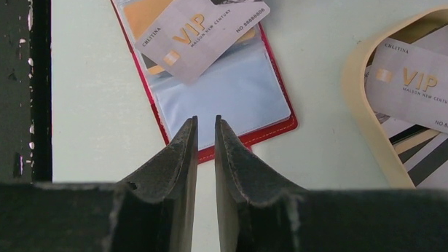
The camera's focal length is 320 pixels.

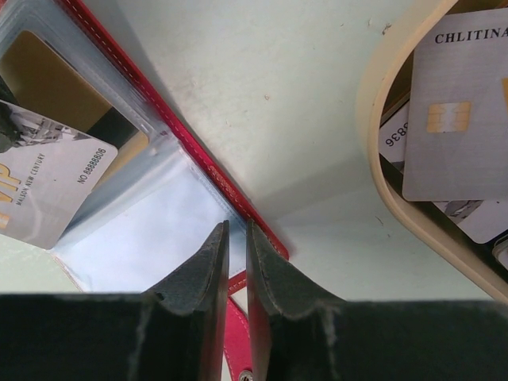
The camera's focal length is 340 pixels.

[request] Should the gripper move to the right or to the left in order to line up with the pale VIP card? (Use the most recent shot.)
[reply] Left.
